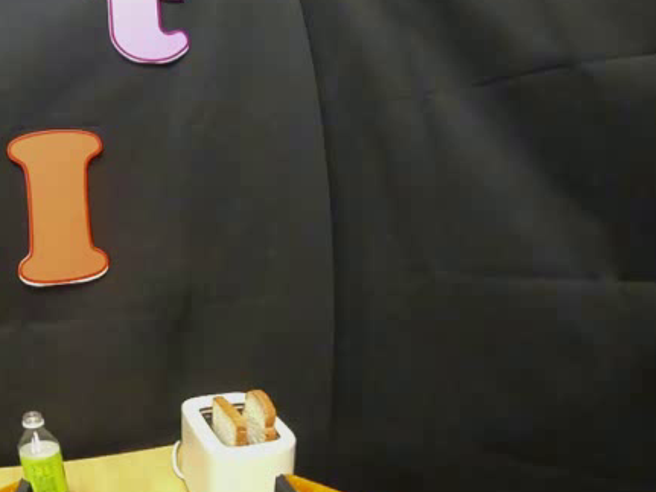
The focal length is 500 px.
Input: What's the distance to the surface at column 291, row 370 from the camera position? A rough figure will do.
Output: 40 inches
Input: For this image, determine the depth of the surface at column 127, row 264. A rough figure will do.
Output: 33 inches
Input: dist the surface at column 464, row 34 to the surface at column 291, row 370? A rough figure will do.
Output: 33 inches
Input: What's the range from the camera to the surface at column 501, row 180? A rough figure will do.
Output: 31 inches
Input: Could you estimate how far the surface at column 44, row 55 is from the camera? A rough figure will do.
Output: 29 inches
